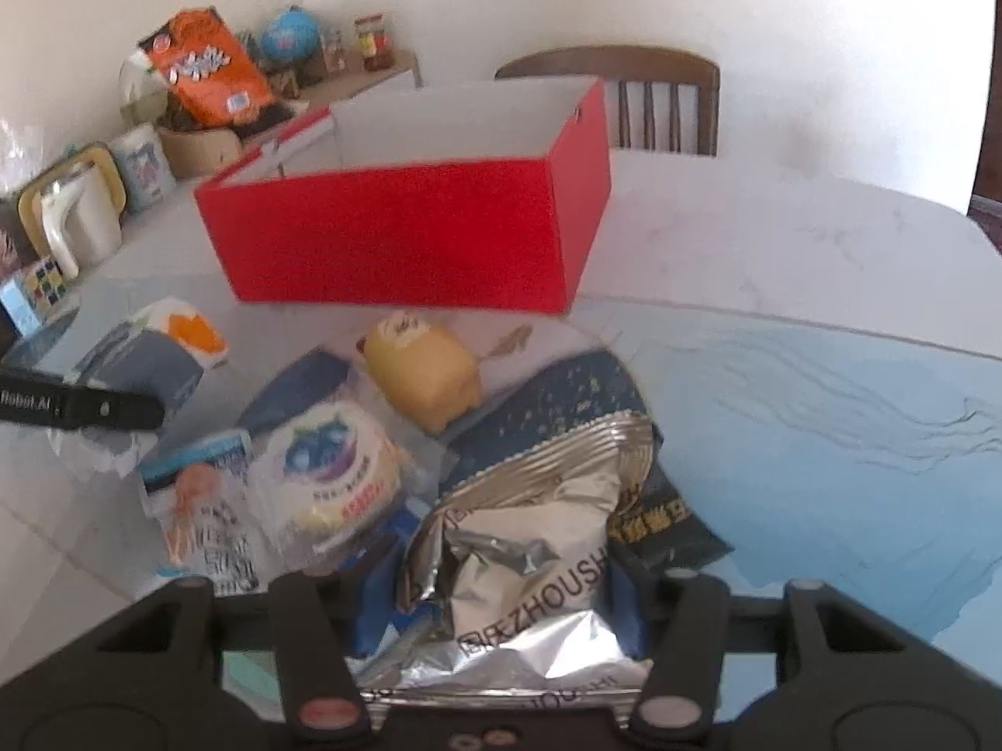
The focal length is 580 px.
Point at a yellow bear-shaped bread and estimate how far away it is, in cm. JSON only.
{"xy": [423, 372], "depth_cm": 28.2}
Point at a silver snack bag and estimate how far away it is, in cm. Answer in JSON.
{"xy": [524, 550], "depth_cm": 12.7}
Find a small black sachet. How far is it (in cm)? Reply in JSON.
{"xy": [663, 519], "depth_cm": 21.2}
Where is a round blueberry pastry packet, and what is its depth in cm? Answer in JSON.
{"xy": [330, 472], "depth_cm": 23.9}
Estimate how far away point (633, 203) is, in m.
0.476
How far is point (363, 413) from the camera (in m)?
0.261
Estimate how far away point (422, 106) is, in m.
0.484
